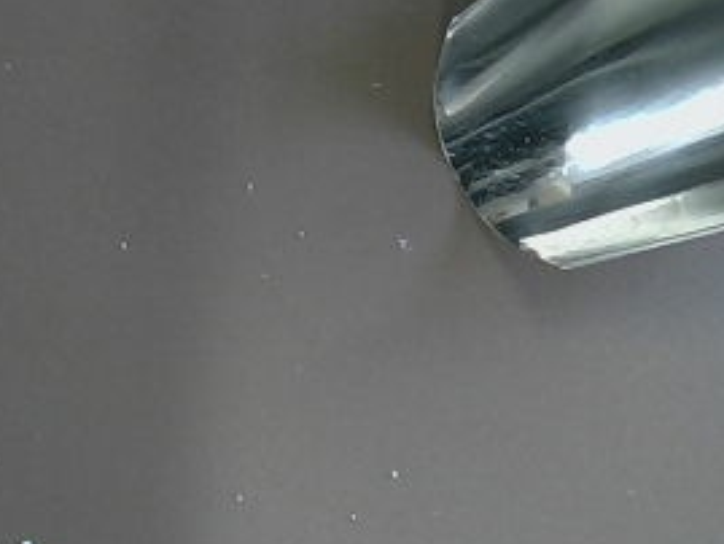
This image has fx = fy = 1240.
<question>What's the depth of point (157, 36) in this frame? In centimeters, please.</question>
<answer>Roughly 33.5 centimeters</answer>
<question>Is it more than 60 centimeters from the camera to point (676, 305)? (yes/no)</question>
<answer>No</answer>
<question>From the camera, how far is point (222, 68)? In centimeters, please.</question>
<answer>Roughly 33.5 centimeters</answer>
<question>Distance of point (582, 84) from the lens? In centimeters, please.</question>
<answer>Roughly 31.7 centimeters</answer>
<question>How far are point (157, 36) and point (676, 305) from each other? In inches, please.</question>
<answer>Roughly 6.2 inches</answer>
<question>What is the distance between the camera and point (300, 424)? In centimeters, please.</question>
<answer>Roughly 33.9 centimeters</answer>
